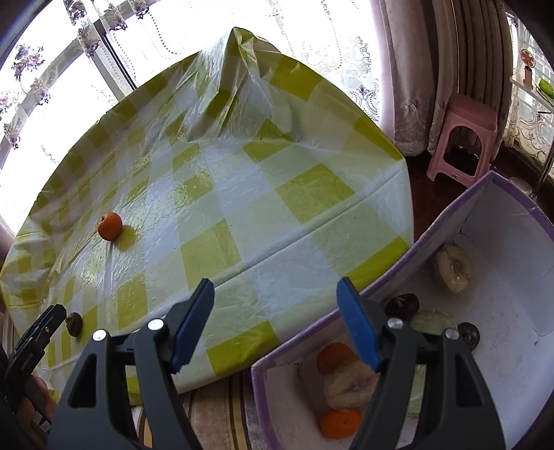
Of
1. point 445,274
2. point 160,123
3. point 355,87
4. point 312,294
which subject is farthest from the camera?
point 355,87

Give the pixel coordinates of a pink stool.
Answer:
(464, 138)

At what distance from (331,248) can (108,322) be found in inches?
10.48

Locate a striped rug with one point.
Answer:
(222,415)

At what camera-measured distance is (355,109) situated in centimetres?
18.1

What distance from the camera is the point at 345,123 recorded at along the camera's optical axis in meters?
0.188

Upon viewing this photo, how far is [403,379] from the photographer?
0.140ft

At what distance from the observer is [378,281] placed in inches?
4.94

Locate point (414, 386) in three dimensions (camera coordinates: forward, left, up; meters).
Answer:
(0.123, -0.127, -0.146)

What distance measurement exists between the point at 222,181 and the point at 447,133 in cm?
105.3

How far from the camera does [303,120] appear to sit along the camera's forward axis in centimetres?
21.4

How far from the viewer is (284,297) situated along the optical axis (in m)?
0.146

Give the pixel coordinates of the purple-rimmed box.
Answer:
(512, 305)

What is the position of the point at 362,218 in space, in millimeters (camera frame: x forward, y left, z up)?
(162, -69, 8)

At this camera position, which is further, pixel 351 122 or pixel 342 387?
pixel 351 122

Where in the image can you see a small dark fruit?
(73, 324)

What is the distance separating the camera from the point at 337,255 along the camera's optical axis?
0.151 metres

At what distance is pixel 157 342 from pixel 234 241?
13.1 centimetres

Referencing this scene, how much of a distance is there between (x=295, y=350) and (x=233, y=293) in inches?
2.52

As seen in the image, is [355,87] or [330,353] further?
[355,87]

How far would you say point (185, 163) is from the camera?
31.2cm
